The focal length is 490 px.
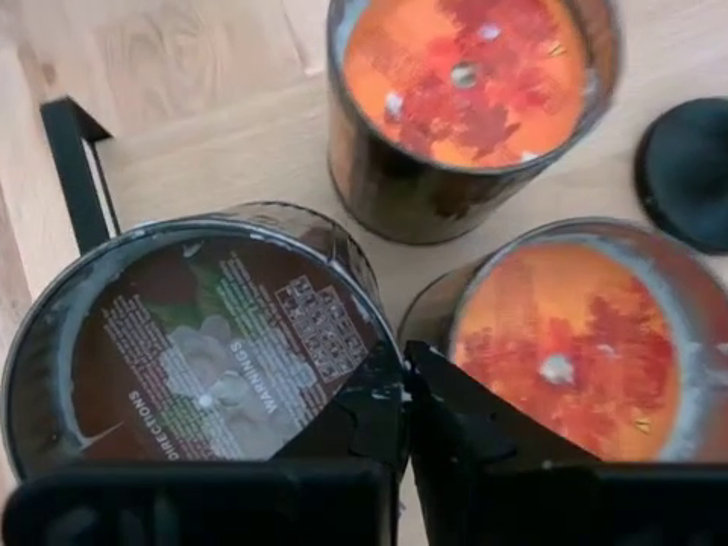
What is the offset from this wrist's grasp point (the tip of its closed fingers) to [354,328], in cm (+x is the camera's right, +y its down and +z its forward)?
(-1.0, -0.6, 0.8)

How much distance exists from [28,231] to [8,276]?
0.035 metres

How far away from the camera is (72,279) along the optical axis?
0.105 m

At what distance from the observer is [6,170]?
0.348 meters

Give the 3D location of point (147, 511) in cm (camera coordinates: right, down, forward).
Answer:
(-1.6, 1.7, 3.5)

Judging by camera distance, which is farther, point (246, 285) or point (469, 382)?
point (246, 285)

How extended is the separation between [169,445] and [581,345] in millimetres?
112

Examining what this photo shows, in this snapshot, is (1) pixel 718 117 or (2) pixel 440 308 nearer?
(2) pixel 440 308

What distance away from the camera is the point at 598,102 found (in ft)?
0.424

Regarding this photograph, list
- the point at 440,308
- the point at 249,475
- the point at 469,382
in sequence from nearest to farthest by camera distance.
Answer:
1. the point at 249,475
2. the point at 469,382
3. the point at 440,308

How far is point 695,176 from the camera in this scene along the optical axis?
204 mm

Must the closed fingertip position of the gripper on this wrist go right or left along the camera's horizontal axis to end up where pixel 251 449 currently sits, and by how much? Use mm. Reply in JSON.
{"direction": "left", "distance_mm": 36}

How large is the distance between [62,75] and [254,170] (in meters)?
0.259

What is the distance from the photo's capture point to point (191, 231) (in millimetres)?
112

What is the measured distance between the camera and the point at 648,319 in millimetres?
137

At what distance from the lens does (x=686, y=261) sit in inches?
4.90

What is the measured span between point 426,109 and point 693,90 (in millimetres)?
160

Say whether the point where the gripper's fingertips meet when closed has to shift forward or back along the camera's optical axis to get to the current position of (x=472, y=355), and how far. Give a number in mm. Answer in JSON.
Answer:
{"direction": "forward", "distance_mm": 23}

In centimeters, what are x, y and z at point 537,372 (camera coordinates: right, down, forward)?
(4.7, 2.7, 13.3)

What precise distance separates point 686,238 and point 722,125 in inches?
1.98

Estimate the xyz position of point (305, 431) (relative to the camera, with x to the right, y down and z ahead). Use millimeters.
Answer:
(-8, 21, 65)

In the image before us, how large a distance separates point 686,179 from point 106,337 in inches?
8.72

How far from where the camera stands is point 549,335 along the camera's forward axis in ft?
0.442

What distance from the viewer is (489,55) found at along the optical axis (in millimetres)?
139

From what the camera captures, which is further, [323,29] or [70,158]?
[323,29]

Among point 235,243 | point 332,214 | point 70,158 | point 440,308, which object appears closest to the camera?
point 235,243

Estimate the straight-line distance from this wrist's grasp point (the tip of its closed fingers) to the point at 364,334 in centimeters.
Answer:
1.2
